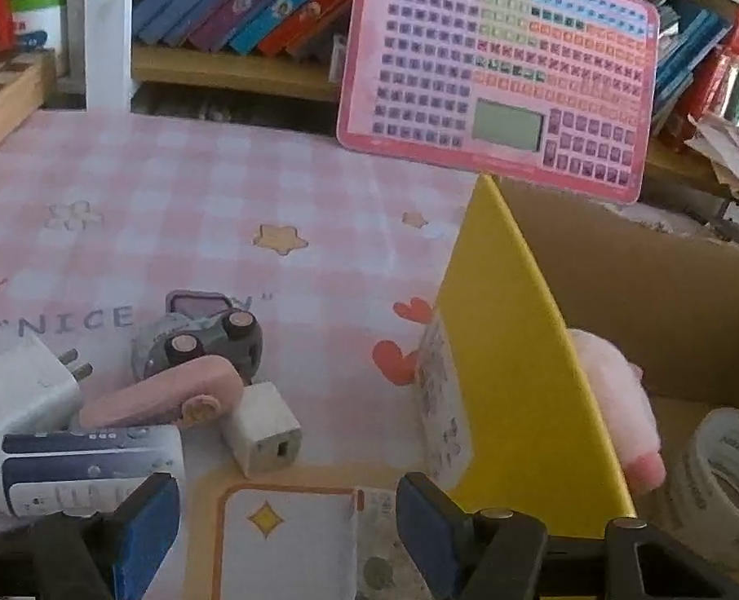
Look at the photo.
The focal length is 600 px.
Is the separation between point (86, 68) and the camera under 1200 mm? Reply YES or NO.
Answer:
YES
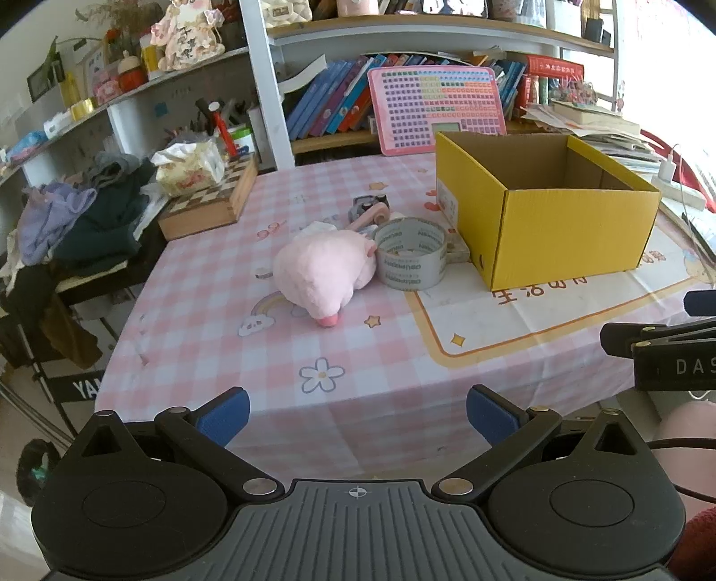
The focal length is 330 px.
Is the separation between point (455, 62) and the camera under 340 mm? Reply YES or NO.
Answer:
NO
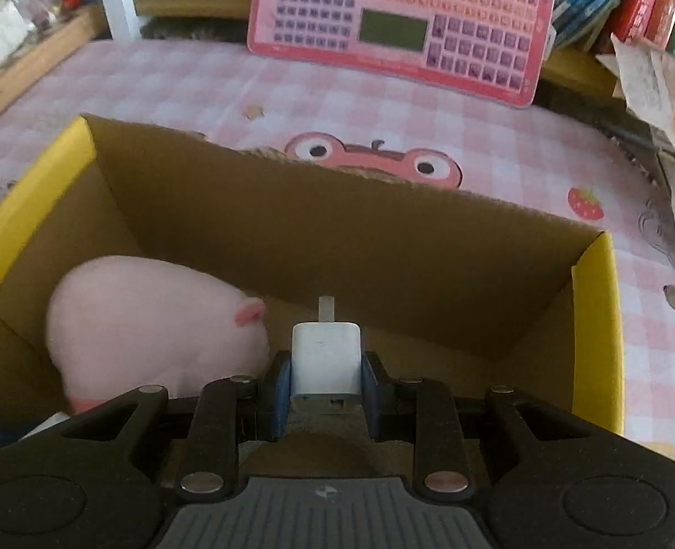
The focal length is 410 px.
Is the separation between point (426, 370) and the camera under 100 mm? Reply YES or NO.
Answer:
NO
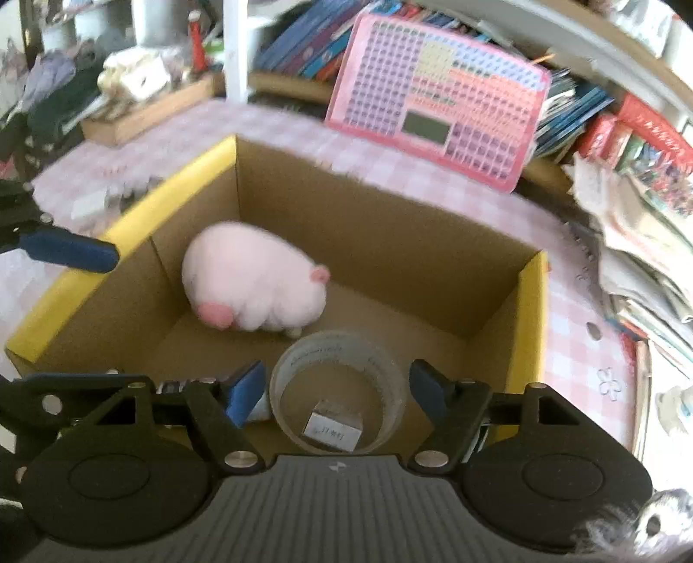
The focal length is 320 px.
Is the separation between point (120, 344) and the camera under 120 mm? Reply YES or NO.
Answer:
NO
